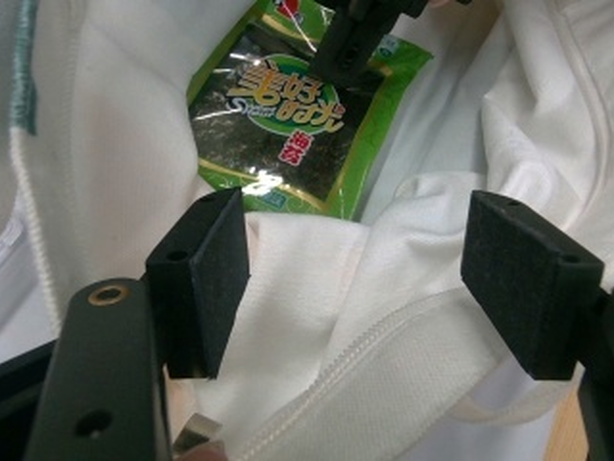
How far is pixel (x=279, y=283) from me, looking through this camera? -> About 0.151 meters.
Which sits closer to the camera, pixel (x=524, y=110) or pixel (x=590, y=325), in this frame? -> Pixel (x=590, y=325).
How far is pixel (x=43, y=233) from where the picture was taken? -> About 0.093 meters.
